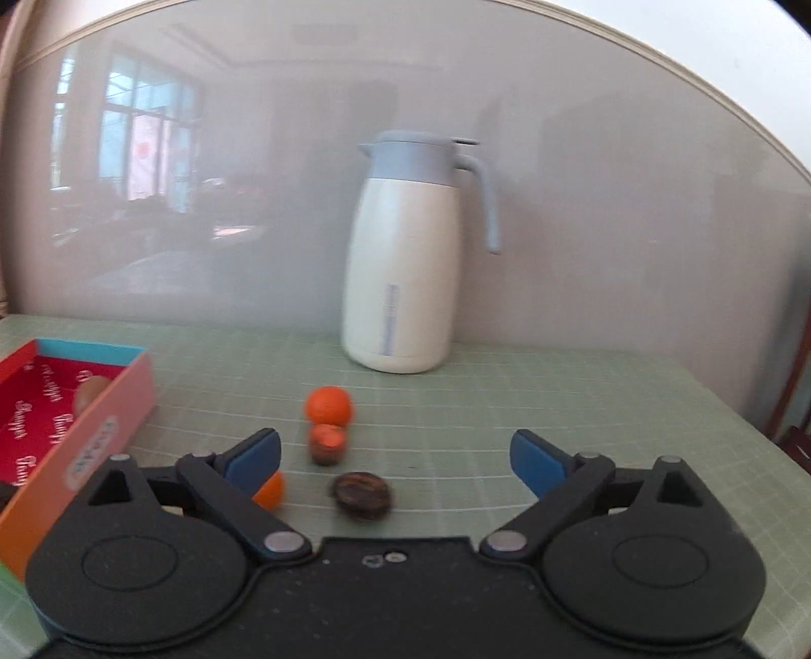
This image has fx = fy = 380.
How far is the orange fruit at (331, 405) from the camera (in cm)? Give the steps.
Real span ≈ 3.9 cm
Endpoints: (304, 403), (352, 407)
Apparent span = √((352 - 304)² + (407 - 403)²) = 48 px
Distance from the camera = focal length · real span / apparent span = 380 · 3.9 / 48 = 30.9 cm
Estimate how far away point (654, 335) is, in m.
0.56
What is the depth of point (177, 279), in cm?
48.7
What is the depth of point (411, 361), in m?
0.41
